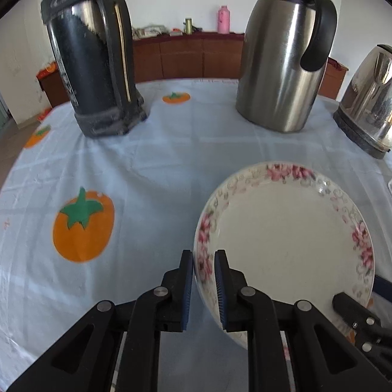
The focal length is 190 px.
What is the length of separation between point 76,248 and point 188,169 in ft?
0.512

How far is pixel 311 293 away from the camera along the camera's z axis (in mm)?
121

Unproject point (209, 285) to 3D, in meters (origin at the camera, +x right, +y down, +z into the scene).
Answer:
(0.009, 0.060, 0.113)

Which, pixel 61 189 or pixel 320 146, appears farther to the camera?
pixel 320 146

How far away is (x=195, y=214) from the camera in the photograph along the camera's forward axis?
18.2 cm

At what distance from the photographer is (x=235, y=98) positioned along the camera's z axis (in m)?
0.316

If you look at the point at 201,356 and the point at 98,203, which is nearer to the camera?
the point at 201,356

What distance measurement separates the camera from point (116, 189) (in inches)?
8.01

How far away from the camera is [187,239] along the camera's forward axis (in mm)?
168

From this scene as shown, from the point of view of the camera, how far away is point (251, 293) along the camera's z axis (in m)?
0.072

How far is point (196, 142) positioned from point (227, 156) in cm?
4.7

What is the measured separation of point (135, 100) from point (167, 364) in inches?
12.60

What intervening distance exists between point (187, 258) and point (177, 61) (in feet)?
6.399

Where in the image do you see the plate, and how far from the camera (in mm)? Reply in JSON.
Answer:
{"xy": [285, 241], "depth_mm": 151}

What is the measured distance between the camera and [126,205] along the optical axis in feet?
0.626

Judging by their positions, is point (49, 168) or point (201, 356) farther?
point (49, 168)

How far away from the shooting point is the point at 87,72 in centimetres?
17.0

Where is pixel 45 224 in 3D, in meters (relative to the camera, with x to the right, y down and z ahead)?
(-0.196, 0.033, 0.179)
